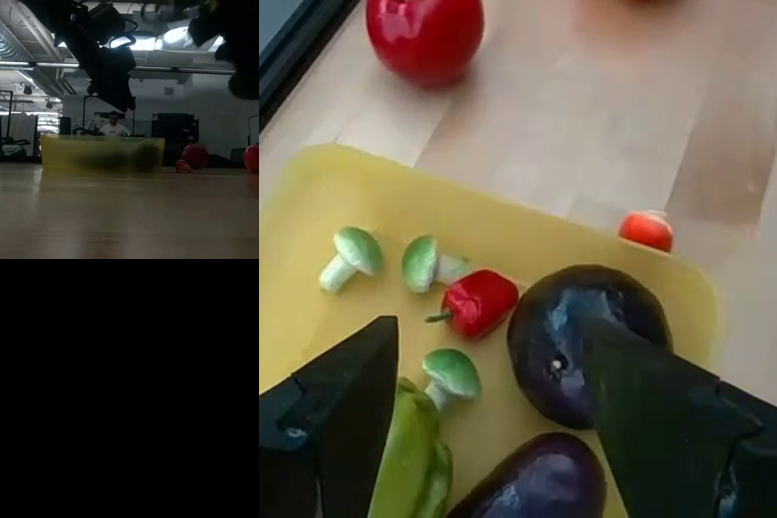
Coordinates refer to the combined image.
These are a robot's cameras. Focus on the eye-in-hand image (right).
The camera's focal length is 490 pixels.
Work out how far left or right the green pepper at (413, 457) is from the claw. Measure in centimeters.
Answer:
left by 2.4 cm
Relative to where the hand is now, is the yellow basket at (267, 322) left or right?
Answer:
left
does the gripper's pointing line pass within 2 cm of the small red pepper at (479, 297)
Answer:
no
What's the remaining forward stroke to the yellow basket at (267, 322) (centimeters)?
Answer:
~13.0 cm
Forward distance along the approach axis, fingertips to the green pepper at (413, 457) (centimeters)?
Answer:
~4.5 cm
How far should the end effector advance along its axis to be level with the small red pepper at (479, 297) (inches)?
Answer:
~4.4 in
